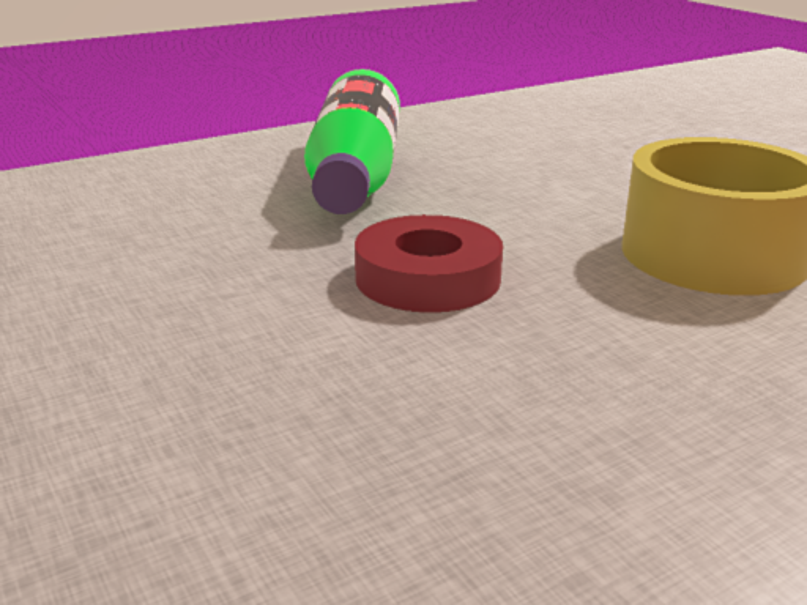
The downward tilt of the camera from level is 28°.
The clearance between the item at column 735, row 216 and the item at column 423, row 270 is 6.9cm.
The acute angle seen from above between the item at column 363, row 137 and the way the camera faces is 2°.
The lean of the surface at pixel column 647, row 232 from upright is 0°.
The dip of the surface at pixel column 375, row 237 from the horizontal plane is 0°.
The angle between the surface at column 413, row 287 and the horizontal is 90°.
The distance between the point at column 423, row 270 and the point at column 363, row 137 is 12.6cm.
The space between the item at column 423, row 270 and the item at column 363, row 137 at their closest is 2.9cm.
